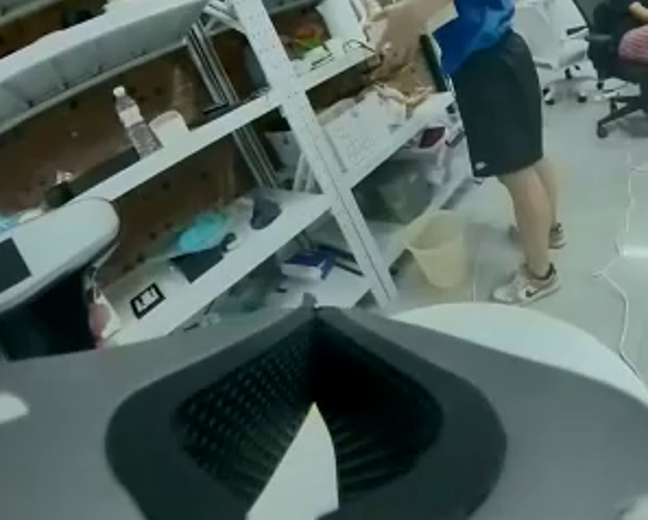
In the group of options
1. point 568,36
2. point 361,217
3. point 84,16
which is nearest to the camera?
point 84,16

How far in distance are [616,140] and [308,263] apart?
5.940 feet

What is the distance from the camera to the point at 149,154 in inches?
32.87

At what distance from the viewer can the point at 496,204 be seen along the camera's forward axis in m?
1.609

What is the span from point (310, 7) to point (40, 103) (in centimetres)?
146.6

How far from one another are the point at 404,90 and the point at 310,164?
2.622 feet

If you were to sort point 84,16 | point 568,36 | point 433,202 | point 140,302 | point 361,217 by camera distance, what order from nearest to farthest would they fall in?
point 84,16 → point 140,302 → point 361,217 → point 433,202 → point 568,36

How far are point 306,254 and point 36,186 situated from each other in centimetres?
122.6

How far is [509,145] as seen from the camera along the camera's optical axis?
2.776 ft

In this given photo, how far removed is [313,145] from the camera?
108.1cm

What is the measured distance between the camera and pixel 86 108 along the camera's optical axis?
110.0 cm

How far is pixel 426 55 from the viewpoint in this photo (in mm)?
1624

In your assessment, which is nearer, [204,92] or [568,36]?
[204,92]

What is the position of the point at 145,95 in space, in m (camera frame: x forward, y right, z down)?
(1.222, -0.813, -0.687)

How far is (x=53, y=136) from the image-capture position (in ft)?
3.493

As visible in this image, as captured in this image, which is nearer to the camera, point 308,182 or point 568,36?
point 308,182

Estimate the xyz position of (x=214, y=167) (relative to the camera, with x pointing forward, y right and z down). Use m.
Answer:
(1.497, -0.530, -0.427)

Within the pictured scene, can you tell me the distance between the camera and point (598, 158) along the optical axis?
142.4 centimetres

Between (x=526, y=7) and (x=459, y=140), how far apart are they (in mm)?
1346

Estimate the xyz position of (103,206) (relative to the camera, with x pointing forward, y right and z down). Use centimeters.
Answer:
(14.6, -11.0, -2.1)

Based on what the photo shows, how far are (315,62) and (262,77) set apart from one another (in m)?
0.385

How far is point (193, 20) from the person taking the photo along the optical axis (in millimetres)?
955

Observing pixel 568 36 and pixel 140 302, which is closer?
pixel 140 302
